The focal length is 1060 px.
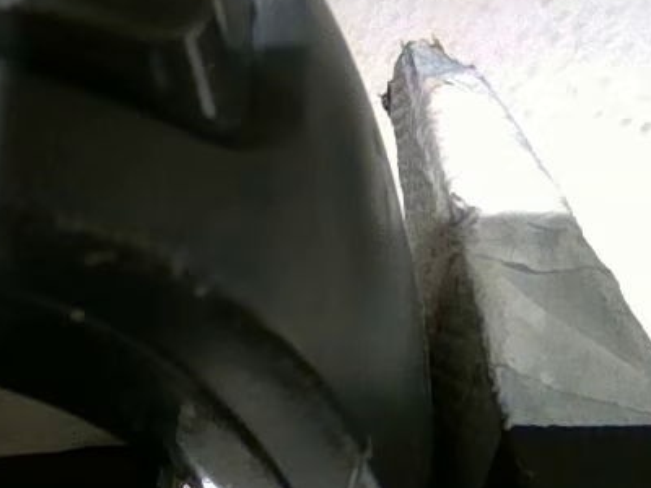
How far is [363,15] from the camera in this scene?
0.491 m

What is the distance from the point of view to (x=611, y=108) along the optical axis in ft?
1.587

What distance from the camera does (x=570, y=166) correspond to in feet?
1.524

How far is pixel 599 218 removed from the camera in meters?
0.451
